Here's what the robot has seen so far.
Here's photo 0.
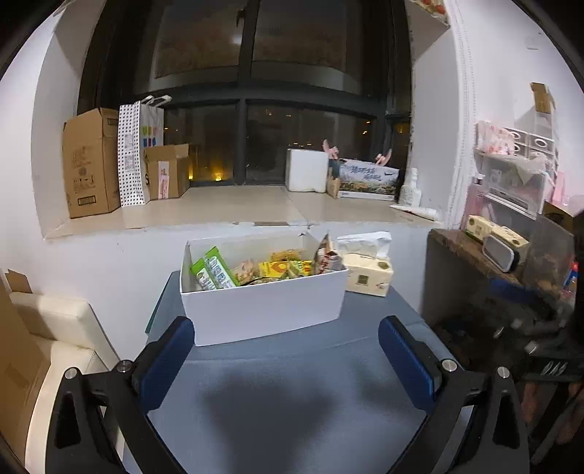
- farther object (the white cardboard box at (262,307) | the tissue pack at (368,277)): the tissue pack
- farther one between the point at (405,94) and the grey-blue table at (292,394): the point at (405,94)
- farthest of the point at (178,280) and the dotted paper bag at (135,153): the dotted paper bag at (135,153)
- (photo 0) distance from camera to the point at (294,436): 22.1 centimeters
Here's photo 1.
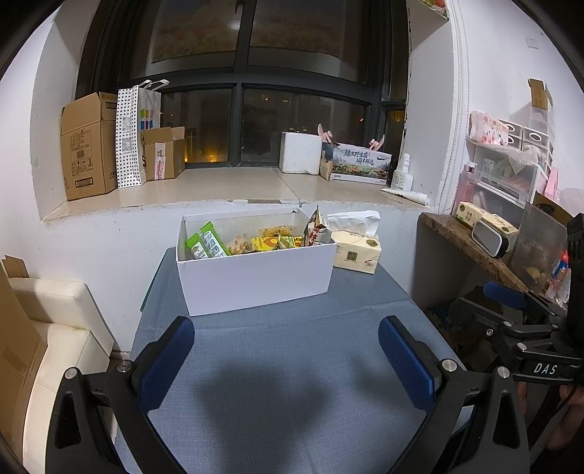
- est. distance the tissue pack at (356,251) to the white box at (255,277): 26.3 centimeters
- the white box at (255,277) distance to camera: 37.7 centimeters
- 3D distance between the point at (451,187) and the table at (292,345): 82.5 centimeters
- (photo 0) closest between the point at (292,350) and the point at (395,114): the point at (292,350)
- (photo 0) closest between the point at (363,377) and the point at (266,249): the point at (363,377)
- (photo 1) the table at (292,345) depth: 34.3 centimeters
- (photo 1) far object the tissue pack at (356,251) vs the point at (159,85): the point at (159,85)
